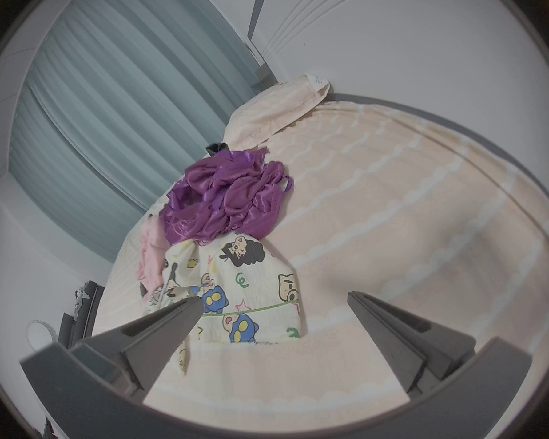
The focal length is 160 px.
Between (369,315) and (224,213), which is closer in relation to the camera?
(369,315)

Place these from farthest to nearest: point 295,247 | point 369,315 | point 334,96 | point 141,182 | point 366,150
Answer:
point 141,182 > point 334,96 > point 366,150 > point 295,247 > point 369,315

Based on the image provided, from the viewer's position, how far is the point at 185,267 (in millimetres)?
233

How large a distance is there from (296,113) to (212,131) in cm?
103.1

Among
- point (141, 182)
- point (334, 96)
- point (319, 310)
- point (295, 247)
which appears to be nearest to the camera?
point (319, 310)

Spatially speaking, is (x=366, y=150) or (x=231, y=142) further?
(x=231, y=142)

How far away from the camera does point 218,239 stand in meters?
0.261

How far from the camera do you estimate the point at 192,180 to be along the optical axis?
30.3 cm

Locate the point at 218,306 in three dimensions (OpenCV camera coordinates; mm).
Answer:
(-81, 126, 206)

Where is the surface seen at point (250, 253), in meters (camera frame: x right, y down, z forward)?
(-0.035, 0.049, 0.228)

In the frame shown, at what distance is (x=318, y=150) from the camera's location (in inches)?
12.59

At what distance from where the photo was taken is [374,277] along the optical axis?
5.57 inches

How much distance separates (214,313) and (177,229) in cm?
16.5

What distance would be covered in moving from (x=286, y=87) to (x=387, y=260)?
23.82 inches

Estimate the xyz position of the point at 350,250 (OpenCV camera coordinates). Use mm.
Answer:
(87, 36, 172)

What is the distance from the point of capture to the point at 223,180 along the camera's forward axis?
0.310 m

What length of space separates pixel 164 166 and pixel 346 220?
1620mm

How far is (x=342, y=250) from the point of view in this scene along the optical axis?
0.178m

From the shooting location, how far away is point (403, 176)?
18.1 centimetres

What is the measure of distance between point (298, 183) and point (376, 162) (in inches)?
5.55

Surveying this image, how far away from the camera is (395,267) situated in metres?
0.134

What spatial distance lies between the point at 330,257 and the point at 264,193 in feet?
0.521

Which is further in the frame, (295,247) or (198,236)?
(198,236)
